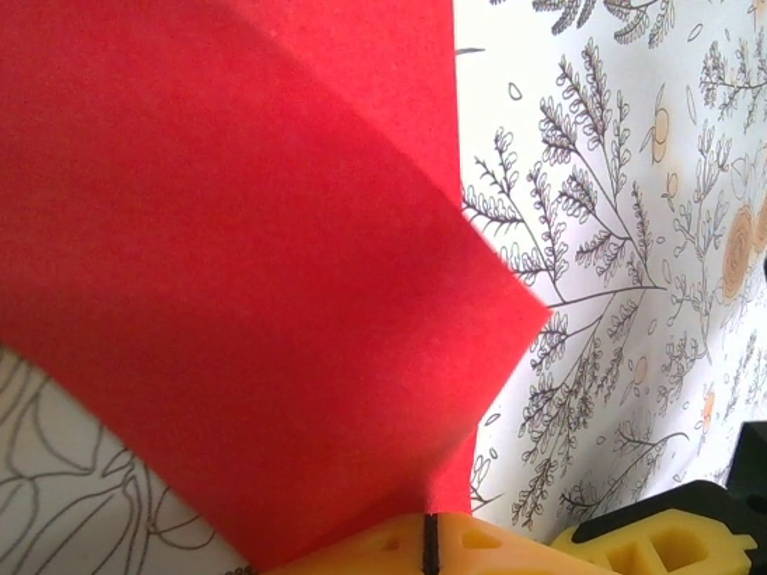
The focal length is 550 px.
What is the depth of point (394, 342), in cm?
8.1
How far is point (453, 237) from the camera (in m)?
0.09
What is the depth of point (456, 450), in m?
0.10
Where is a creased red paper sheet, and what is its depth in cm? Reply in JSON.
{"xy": [223, 255], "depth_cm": 6.1}
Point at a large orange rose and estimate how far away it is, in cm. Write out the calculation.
Location: (738, 251)
Endpoints: (730, 299), (744, 206)
Size in the image = sqrt((744 - 730)**2 + (299 - 206)**2) = 94 px
Physical size ~ 3.8 cm
Distance = focal length * physical size / size in the image = 550 * 3.8 / 94 = 22.2 cm
